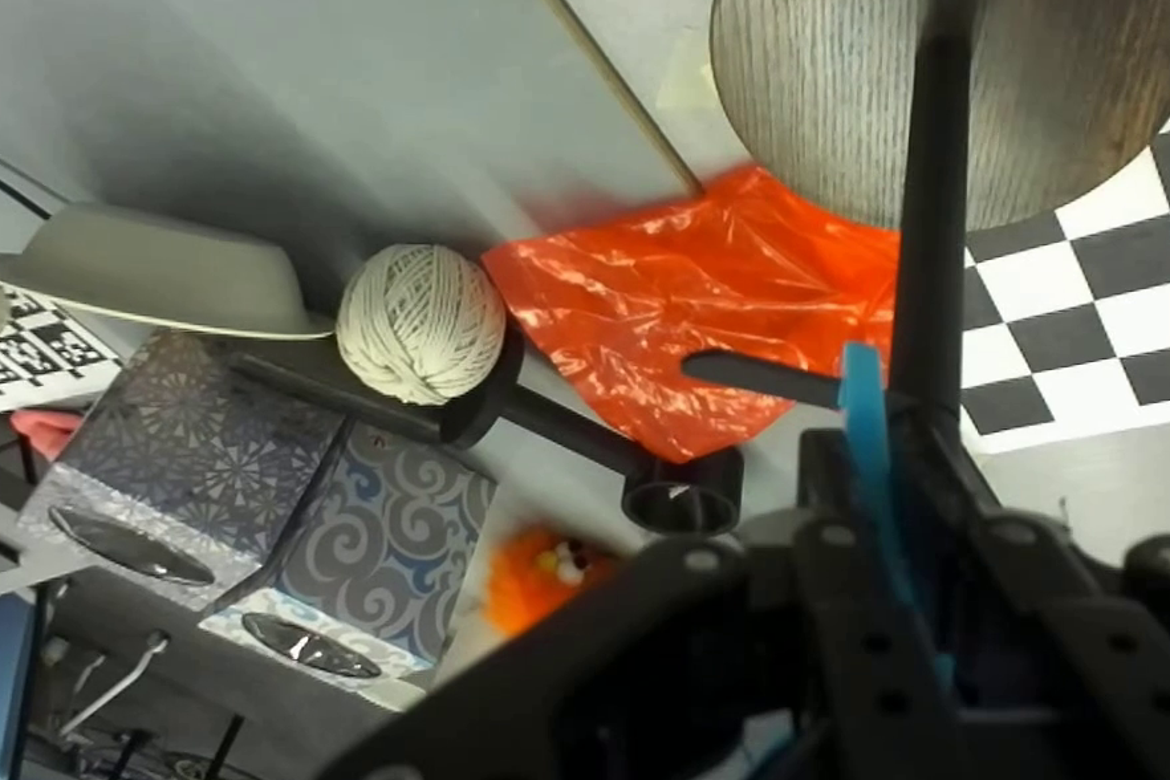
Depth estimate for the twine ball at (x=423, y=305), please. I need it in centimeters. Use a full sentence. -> The camera sees the twine ball at (x=423, y=305) at a depth of 45.1 cm.
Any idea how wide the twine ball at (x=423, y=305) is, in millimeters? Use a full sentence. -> Side to side, the width of the twine ball at (x=423, y=305) is about 76 mm.
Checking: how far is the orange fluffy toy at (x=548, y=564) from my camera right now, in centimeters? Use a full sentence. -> Looking through the camera, the orange fluffy toy at (x=548, y=564) is about 68.1 cm away.
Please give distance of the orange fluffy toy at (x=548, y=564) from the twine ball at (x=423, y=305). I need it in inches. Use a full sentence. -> A straight line from the orange fluffy toy at (x=548, y=564) to the twine ball at (x=423, y=305) would be 11.2 in long.
